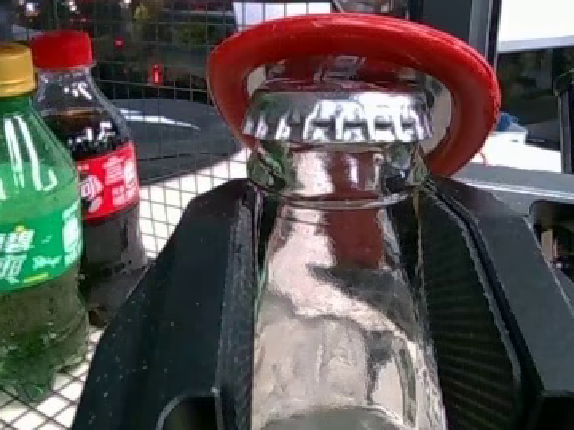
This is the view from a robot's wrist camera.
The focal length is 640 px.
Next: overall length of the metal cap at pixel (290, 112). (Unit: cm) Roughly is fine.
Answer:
3 centimetres.
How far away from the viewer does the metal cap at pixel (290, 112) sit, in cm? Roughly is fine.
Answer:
9 centimetres.
